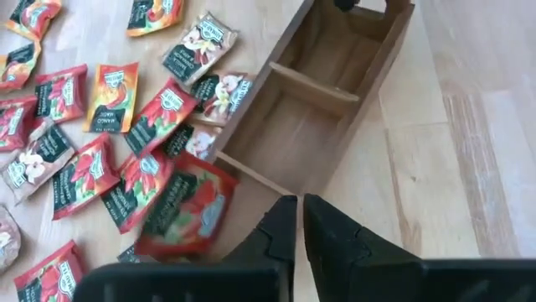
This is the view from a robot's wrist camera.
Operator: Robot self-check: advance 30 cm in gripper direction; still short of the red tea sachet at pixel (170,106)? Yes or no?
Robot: no
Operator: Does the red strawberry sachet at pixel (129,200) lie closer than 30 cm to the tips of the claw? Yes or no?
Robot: yes
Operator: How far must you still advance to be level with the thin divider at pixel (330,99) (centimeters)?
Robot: roughly 10.7 cm
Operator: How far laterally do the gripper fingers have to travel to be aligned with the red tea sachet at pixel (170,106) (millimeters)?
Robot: left by 108 mm
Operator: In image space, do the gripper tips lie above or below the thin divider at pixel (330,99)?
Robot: below
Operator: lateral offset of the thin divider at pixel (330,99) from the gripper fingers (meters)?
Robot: right by 0.034 m
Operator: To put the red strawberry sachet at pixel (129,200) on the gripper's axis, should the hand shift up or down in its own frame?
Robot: down
